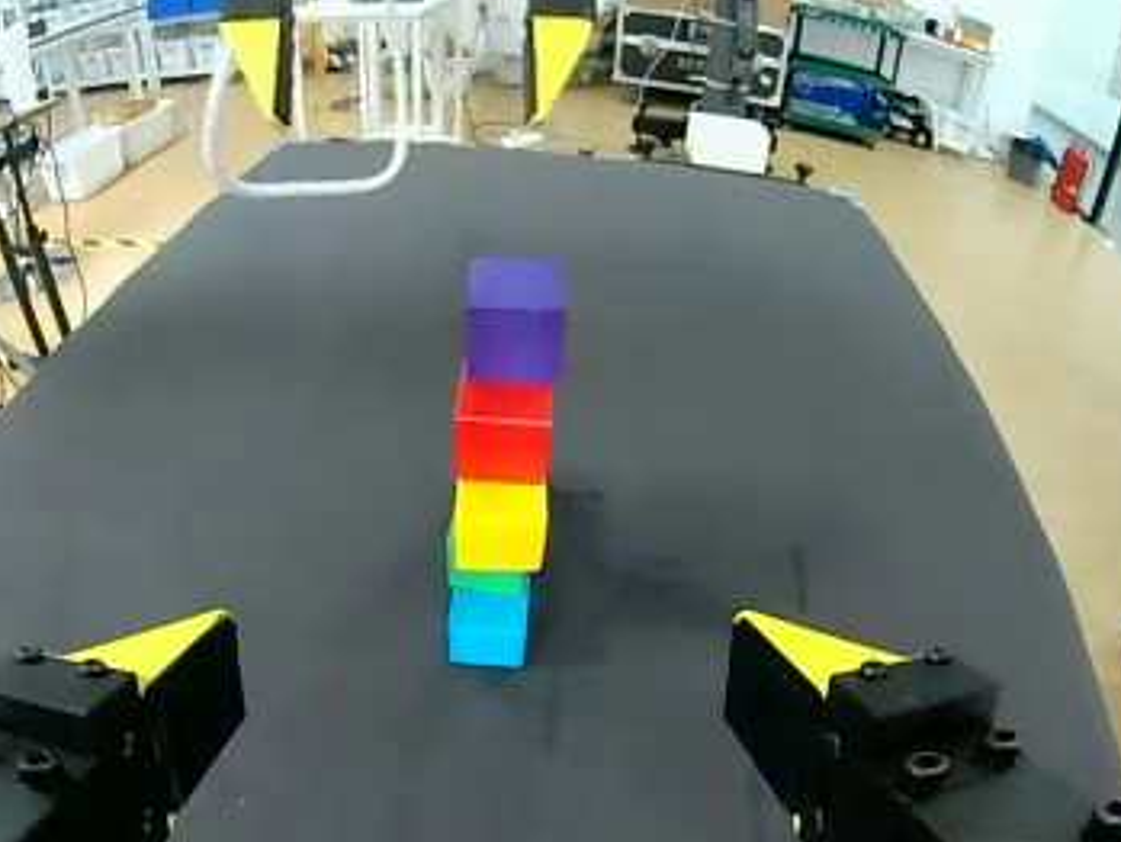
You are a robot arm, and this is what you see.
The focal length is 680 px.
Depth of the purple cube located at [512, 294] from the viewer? About 21.3 cm.
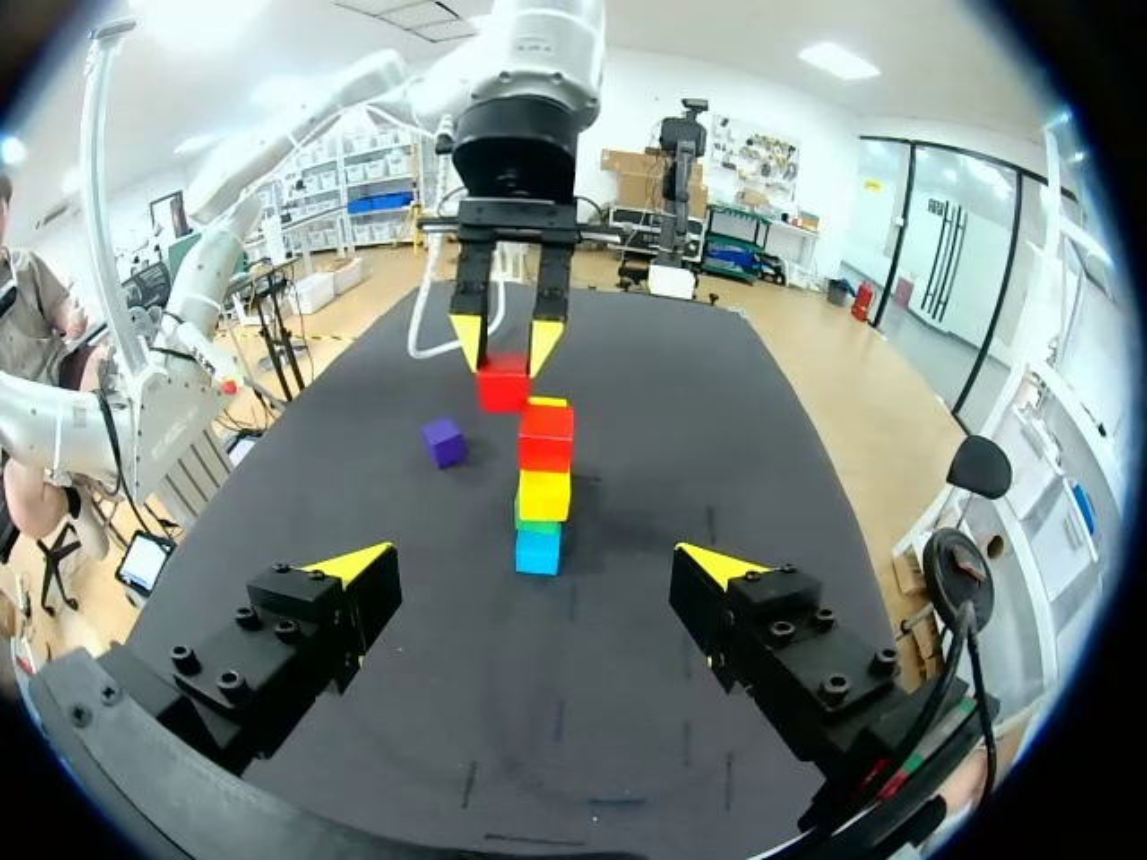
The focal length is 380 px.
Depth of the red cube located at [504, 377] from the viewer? About 23.1 cm.
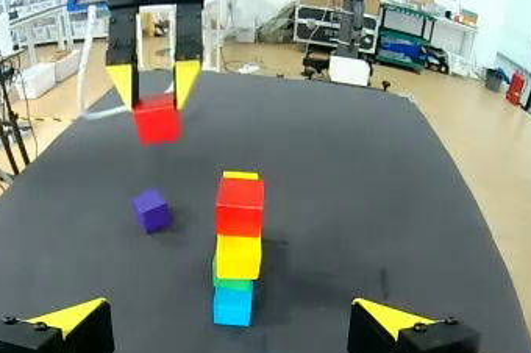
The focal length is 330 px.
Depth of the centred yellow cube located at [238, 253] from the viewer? About 22.6 cm.
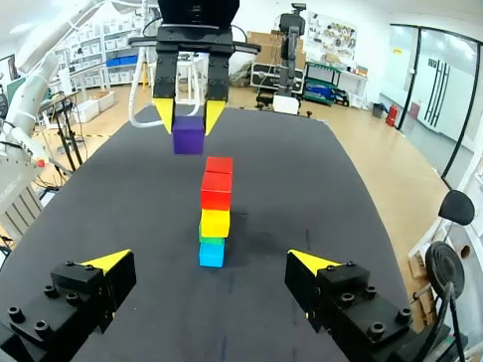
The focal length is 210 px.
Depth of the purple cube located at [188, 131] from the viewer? About 19.7 cm.
